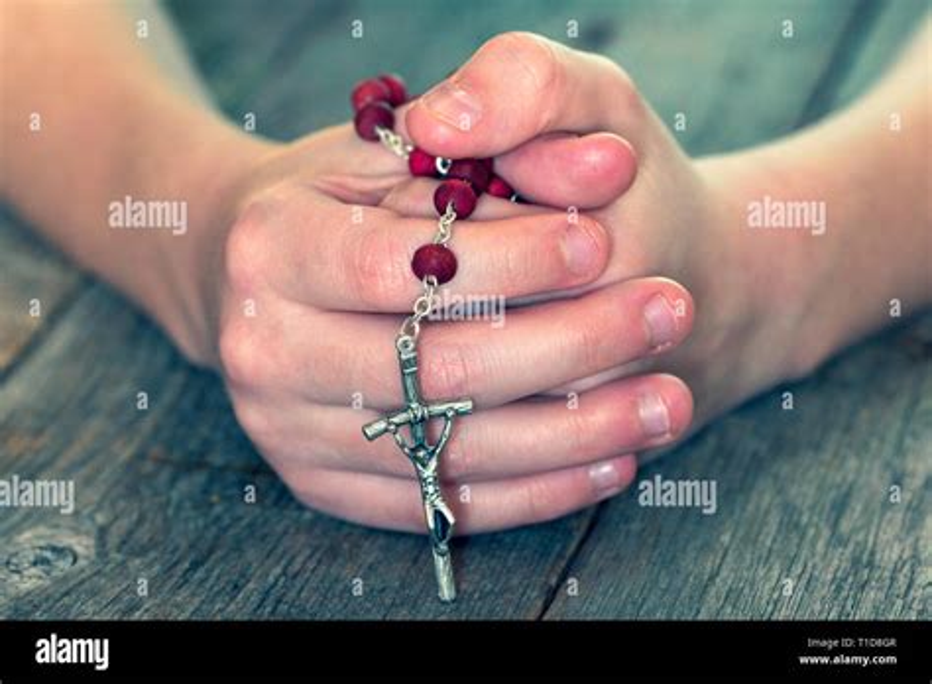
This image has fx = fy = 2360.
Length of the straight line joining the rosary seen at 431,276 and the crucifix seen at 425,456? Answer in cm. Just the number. 3.1
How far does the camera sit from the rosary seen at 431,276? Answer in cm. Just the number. 39.0
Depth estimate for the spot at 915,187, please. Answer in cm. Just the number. 47.6
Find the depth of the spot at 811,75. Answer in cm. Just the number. 55.2
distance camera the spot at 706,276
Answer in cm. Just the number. 43.0
